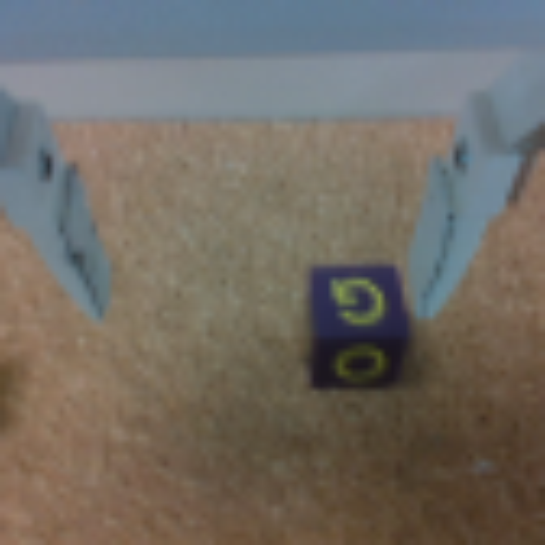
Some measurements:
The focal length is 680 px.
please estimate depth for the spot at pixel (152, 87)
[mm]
374
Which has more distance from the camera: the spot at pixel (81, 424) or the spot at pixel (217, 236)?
spot at pixel (217, 236)
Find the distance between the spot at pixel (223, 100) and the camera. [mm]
378
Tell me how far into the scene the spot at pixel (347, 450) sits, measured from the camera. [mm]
253
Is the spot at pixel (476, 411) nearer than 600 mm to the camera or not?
yep
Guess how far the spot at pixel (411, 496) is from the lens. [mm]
243
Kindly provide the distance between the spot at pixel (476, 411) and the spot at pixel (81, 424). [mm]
151
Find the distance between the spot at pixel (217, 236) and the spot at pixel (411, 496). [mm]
146
